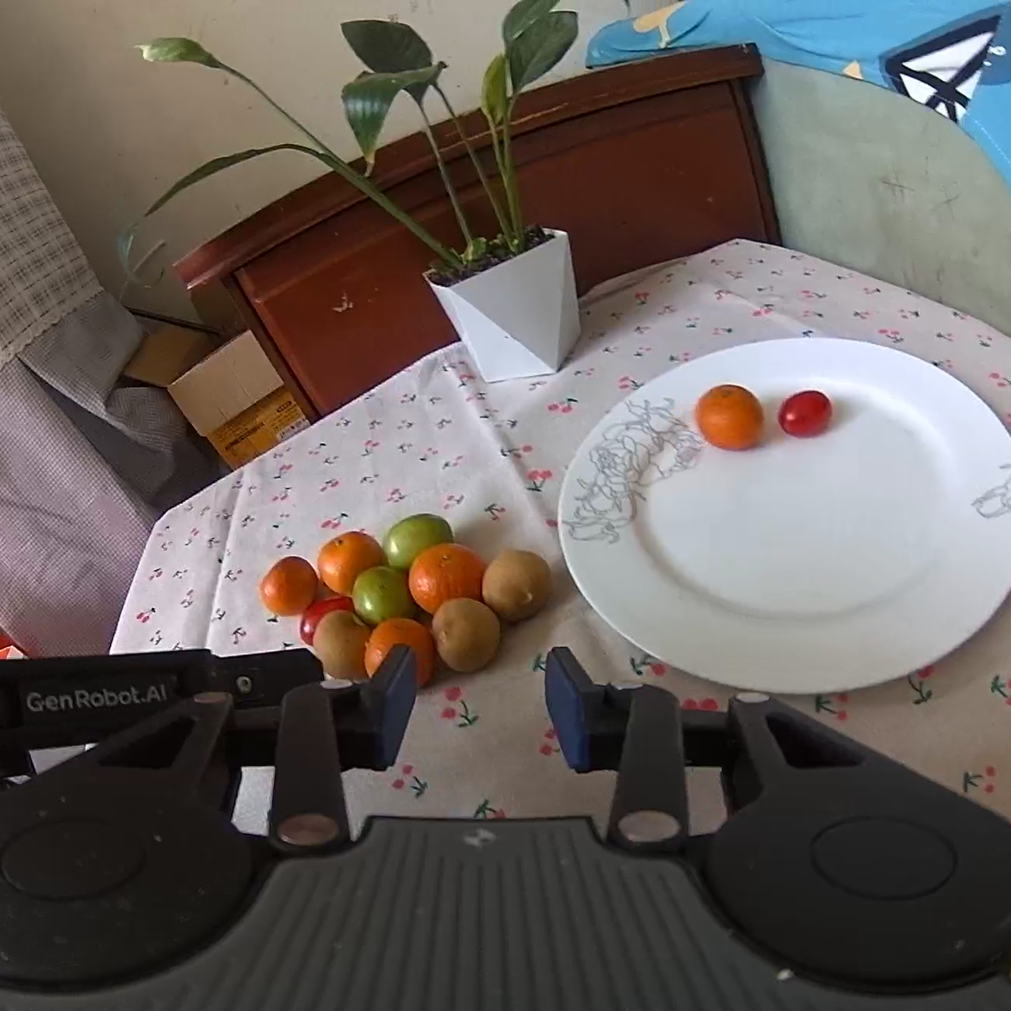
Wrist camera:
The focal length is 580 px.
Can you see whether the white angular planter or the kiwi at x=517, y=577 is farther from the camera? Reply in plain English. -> The white angular planter is further.
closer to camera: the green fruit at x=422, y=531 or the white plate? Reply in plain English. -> The white plate, it seems.
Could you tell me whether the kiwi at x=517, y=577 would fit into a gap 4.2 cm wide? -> Yes
